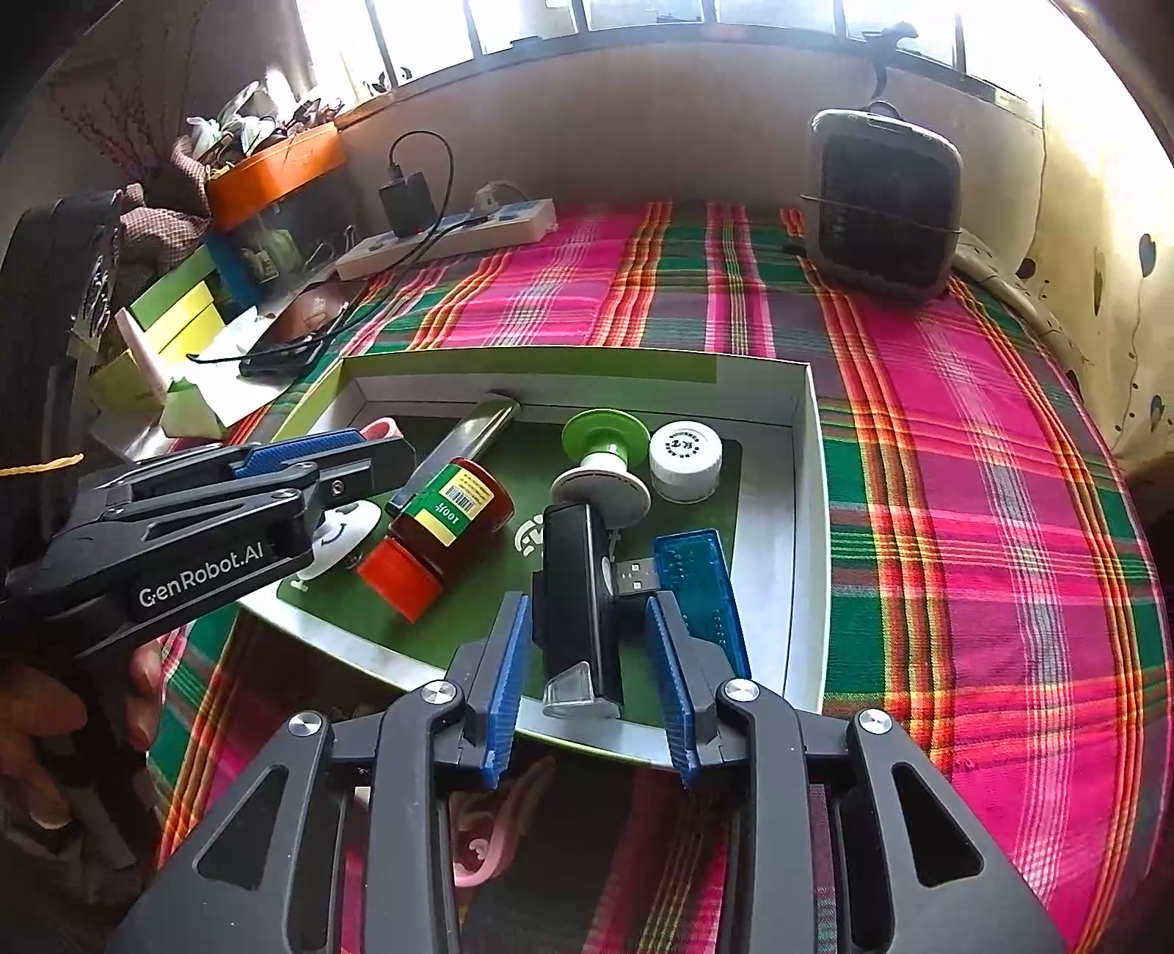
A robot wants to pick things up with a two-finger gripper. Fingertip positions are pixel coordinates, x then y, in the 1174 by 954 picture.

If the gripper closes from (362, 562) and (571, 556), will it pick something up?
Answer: No

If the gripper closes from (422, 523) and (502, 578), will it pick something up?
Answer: Yes

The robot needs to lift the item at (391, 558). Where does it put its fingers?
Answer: [[377, 646], [531, 481]]

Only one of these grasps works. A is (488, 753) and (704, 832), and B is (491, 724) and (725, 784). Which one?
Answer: B

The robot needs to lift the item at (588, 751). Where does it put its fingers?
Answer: [[592, 798], [613, 718]]

